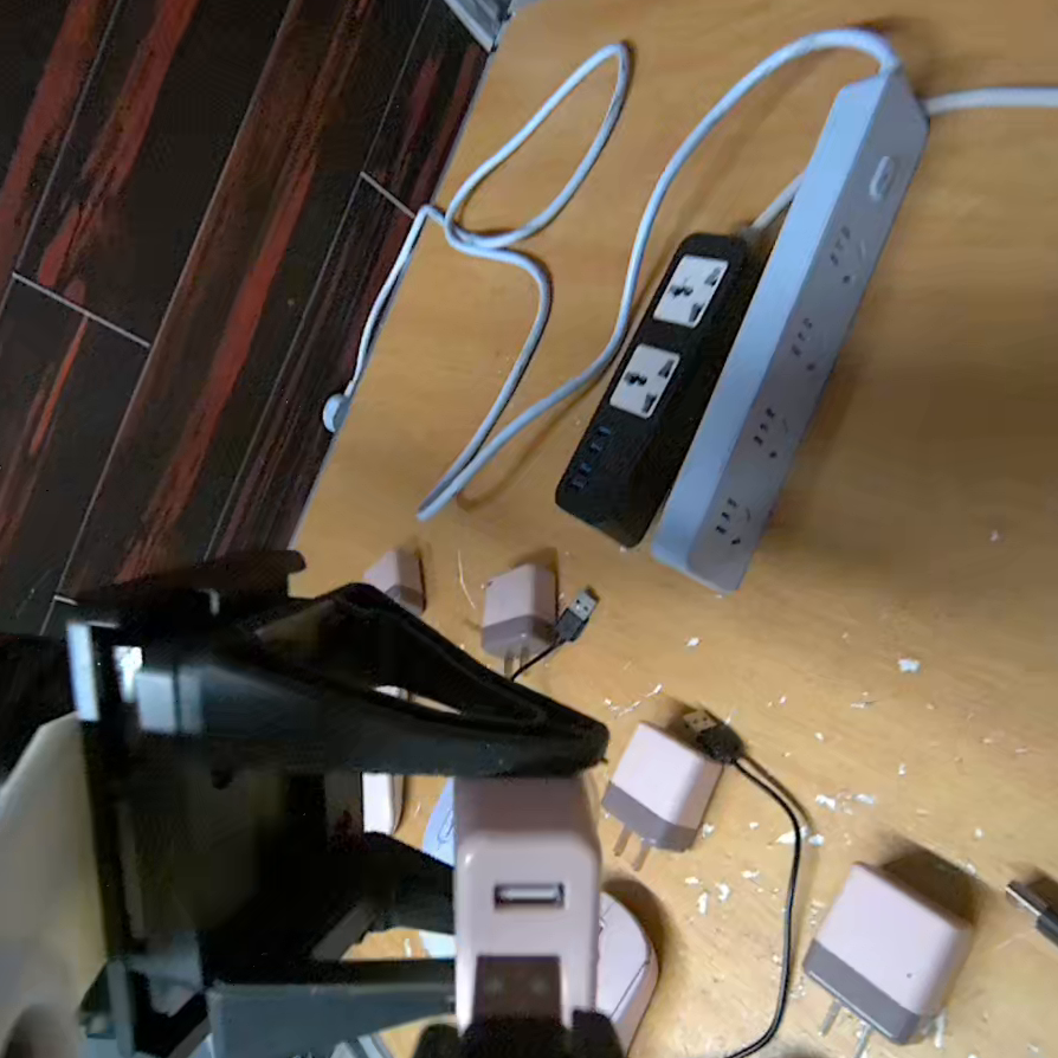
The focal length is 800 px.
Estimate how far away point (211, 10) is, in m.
0.657
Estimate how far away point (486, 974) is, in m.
0.096
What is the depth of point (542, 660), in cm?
47.1
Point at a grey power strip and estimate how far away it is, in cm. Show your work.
Location: (724, 495)
Opposite edges: (749, 305), (843, 345)
Apparent size = √((843 - 749)² + (345 - 305)²) = 102 px
Real size ≈ 4.9 cm
Depth = focal length · real size / apparent size = 800 · 4.9 / 102 = 38.4 cm
